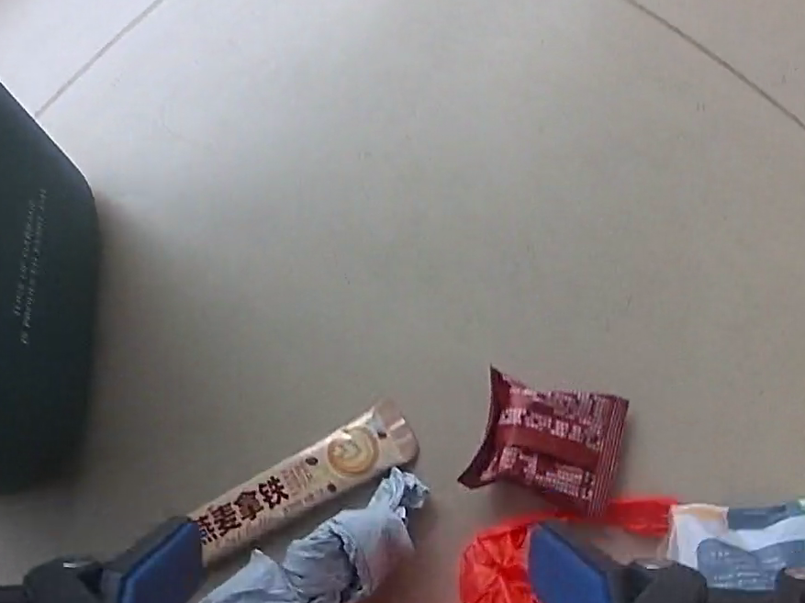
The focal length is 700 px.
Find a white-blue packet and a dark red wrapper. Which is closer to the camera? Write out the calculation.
White-blue packet: pixel (788, 544), depth: about 26.1 cm
Dark red wrapper: pixel (550, 443), depth: about 30.2 cm
Comparison: 26.1 < 30.2
Closer to the camera: white-blue packet
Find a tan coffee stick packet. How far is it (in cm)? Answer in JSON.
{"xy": [311, 480], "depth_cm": 32.7}
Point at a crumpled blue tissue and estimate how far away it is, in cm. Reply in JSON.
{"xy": [311, 590], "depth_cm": 28.9}
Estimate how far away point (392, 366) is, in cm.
34.4
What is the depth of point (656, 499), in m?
0.29
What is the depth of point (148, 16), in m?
0.42
